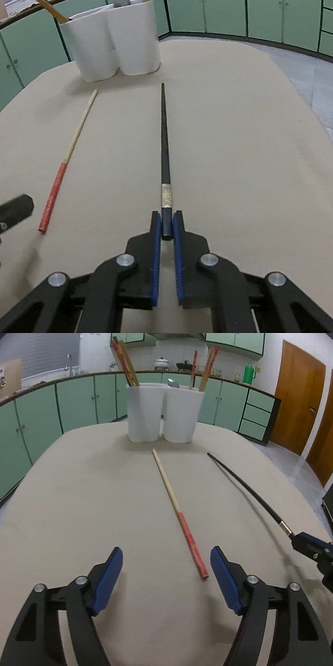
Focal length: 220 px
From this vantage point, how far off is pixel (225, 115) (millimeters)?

Around 231 mm

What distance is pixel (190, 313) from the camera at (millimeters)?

Around 111 mm

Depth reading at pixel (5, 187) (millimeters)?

Around 211 mm

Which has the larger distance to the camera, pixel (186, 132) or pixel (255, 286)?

Pixel (186, 132)

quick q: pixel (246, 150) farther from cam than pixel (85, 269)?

Yep

